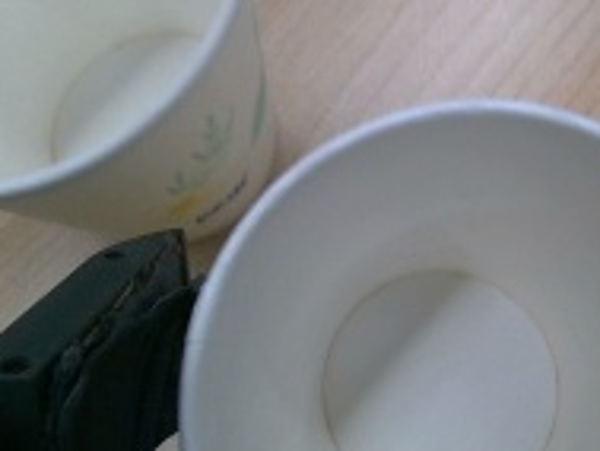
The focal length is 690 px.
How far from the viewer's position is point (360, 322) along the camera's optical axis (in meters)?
0.158

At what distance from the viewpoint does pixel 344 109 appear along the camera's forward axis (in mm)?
171

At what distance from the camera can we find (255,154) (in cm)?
14.5

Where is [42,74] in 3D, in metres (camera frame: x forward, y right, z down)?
(0.171, -0.059, -0.035)

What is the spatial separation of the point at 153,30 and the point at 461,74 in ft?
0.254

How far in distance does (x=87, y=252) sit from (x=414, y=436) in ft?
0.289

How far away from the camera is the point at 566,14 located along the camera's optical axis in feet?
0.553

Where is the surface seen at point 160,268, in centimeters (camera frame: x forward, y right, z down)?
(8.8, -1.7, 0.5)

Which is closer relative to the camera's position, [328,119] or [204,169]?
[204,169]

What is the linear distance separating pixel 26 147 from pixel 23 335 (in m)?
0.105

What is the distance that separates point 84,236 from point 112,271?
3.65 inches

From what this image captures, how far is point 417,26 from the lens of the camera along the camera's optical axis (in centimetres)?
17.3

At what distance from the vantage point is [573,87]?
0.164 metres

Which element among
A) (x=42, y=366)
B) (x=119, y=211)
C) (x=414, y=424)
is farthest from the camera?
(x=414, y=424)

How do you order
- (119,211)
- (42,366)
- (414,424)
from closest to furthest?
1. (42,366)
2. (119,211)
3. (414,424)

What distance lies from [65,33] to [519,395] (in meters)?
0.133

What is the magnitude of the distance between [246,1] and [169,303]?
4.2 centimetres

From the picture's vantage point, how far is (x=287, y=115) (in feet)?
0.566

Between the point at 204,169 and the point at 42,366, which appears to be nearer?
the point at 42,366

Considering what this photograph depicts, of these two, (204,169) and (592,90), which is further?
(592,90)

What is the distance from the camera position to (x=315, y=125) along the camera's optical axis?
171 mm

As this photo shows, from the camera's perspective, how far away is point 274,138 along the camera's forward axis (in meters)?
0.166

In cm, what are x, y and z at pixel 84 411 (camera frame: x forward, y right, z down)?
(6.9, -2.1, 1.8)
